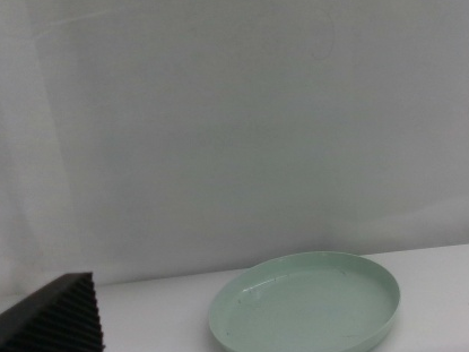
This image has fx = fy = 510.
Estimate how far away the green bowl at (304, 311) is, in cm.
48.3
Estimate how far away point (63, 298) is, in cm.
10.3
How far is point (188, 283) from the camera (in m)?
0.605
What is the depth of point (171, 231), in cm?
61.6
